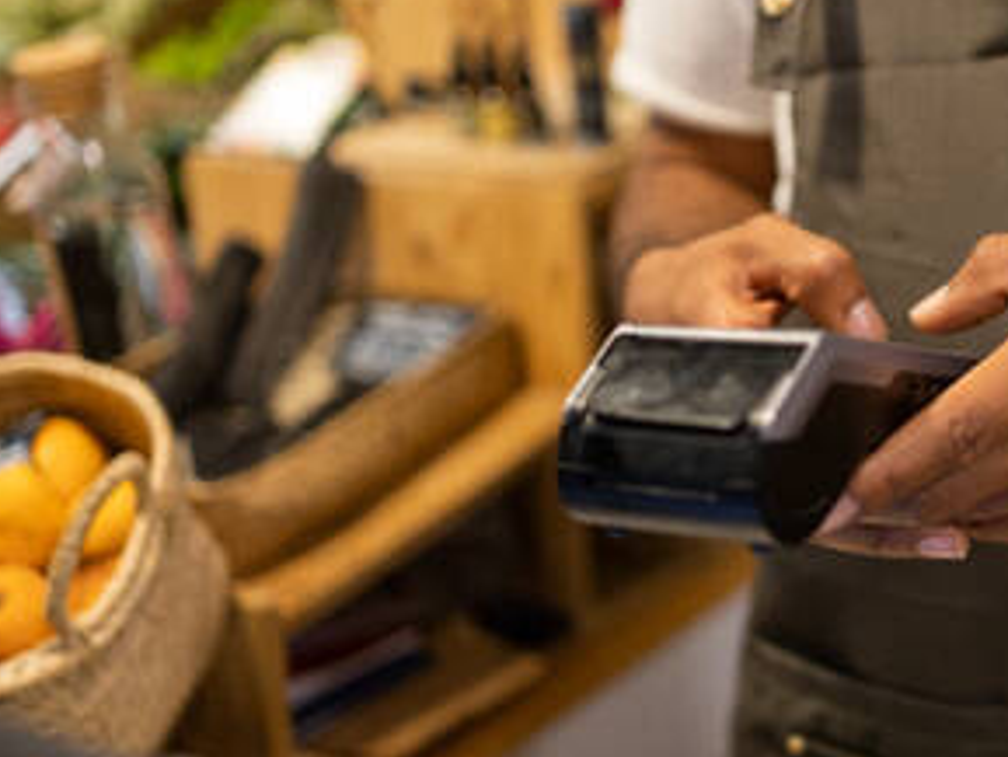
### Does the bottle @ (99,204) fit in 0.05 meters of space side to side? Yes or no?
No.

### For the log: distance between the bottle @ (99,204) and the orange fruit @ (15,518), in m? A rough figure will do.
My estimate is 0.6 meters.

### I'd like the distance from the camera to the orange fruit @ (15,518). (Unit: m) A rough figure will do.
1.6 meters from the camera.

